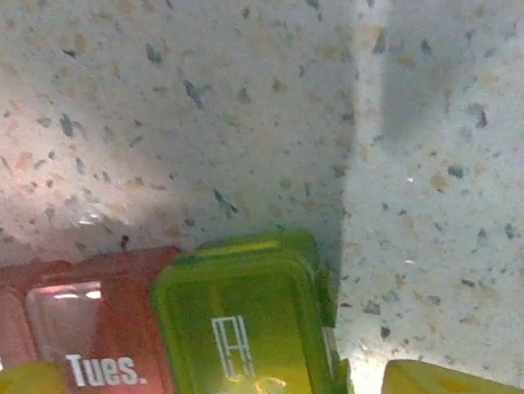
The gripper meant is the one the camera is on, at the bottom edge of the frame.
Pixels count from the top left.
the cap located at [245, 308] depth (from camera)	3.4 inches
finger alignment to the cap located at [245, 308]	right by 0.2 inches, then up by 0.7 inches
